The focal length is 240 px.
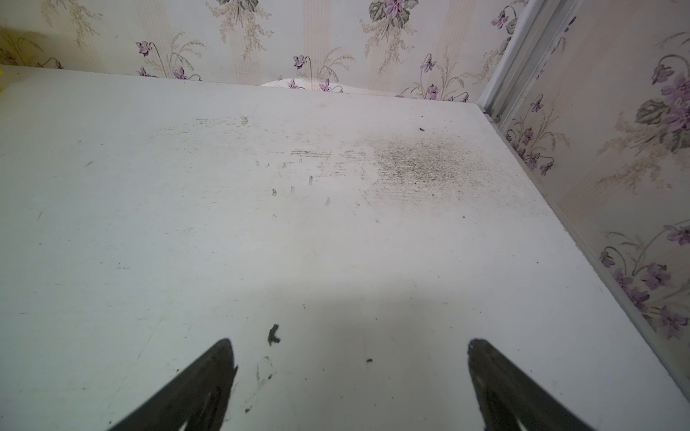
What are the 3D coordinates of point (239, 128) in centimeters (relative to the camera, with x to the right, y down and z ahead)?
(-13.7, -9.9, 30.0)

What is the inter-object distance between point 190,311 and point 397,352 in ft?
0.469

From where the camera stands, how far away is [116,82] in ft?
1.118

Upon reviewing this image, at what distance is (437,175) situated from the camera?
280mm

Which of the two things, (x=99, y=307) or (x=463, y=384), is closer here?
(x=463, y=384)

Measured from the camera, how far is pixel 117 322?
157 millimetres

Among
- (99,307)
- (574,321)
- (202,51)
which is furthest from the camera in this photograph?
(202,51)

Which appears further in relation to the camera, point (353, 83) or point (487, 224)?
point (353, 83)

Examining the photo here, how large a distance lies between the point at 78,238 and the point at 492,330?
0.325 metres

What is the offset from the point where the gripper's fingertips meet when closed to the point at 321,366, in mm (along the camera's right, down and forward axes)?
(-17, 40, 59)

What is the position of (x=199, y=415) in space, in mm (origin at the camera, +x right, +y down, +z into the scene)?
(-49, 62, 79)

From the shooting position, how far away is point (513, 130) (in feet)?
1.388

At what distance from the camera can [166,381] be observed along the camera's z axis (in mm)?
140

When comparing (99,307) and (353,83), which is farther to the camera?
(353,83)

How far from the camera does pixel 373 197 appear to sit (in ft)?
0.814

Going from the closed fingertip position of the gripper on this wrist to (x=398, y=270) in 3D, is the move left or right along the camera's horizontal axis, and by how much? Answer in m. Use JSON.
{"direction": "right", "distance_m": 0.042}

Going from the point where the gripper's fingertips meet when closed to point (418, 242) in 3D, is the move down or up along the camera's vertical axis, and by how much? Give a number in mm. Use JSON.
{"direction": "up", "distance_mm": 26}

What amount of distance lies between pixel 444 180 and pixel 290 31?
31.0 centimetres

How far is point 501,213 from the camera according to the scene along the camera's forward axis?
0.250 metres

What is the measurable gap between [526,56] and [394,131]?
0.250 metres

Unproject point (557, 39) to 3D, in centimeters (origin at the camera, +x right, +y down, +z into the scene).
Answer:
(29.7, -23.3, 34.5)

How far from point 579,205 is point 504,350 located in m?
0.257

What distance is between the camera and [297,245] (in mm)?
205

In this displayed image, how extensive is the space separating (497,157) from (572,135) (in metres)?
0.113

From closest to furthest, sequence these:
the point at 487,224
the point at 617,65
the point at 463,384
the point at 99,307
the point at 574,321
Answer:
the point at 463,384, the point at 99,307, the point at 574,321, the point at 487,224, the point at 617,65

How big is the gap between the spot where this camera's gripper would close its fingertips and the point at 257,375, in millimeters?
87

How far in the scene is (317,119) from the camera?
0.329 meters
